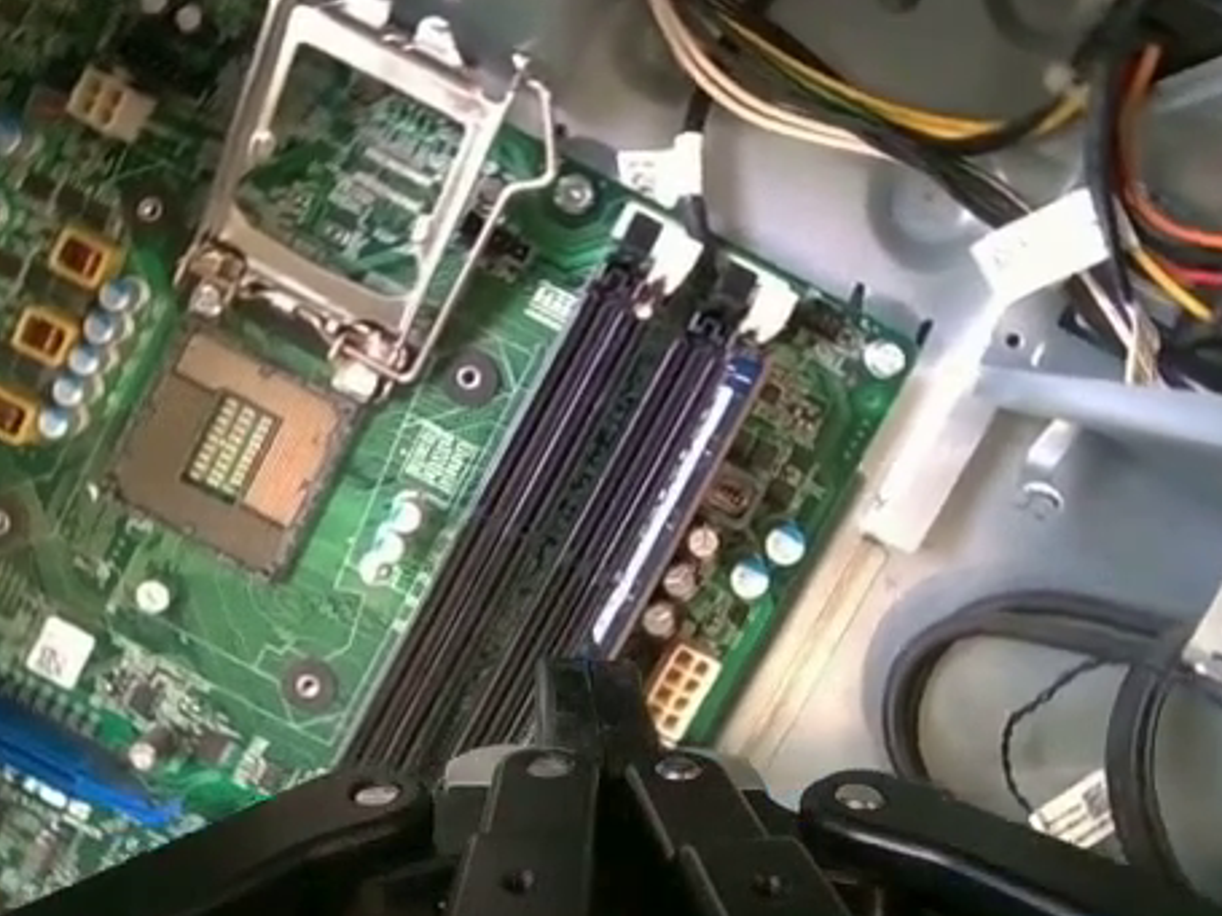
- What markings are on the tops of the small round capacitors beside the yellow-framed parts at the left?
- Their silvery tops are each marked with a patch of blue.
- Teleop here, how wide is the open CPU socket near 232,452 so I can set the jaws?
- Roughly 42mm
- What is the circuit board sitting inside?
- An open grey metal computer case
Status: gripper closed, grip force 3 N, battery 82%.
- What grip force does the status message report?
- 3 N
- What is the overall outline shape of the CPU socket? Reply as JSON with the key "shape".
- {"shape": "square"}
